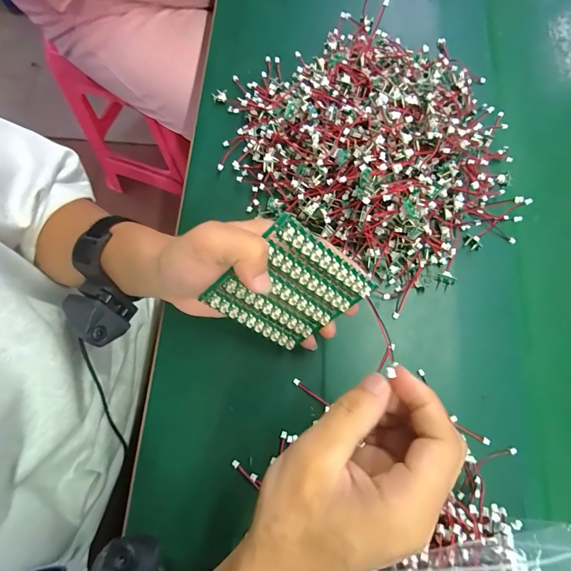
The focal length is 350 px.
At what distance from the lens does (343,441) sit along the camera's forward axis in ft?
0.553

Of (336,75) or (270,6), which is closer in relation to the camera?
(336,75)

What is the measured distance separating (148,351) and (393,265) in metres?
0.292

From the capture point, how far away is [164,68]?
0.580 m

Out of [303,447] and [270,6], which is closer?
[303,447]

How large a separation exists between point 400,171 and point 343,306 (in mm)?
126

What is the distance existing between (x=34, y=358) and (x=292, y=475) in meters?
0.238

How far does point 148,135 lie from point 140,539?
64.94 inches

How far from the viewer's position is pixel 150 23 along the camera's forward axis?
1.799 ft

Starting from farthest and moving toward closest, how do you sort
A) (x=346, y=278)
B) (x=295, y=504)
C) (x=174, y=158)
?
(x=174, y=158) > (x=346, y=278) > (x=295, y=504)

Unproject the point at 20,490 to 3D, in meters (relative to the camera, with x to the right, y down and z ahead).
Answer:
(-0.243, 0.188, 0.325)

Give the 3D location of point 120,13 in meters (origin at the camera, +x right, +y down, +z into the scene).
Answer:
(-0.251, -0.413, 0.539)

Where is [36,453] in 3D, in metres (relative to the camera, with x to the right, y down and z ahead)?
(-0.228, 0.154, 0.325)

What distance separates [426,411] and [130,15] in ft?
2.200

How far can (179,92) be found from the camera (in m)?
0.593

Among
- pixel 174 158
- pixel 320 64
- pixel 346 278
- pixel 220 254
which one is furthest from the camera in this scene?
pixel 174 158

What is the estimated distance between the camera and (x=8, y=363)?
27.3cm

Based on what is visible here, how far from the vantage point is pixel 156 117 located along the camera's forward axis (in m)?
0.617

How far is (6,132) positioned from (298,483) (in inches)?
14.69

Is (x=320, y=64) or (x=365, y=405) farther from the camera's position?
(x=320, y=64)

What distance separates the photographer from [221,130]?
1.164 feet

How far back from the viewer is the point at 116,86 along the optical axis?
0.619 meters

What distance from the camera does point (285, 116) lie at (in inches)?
12.86
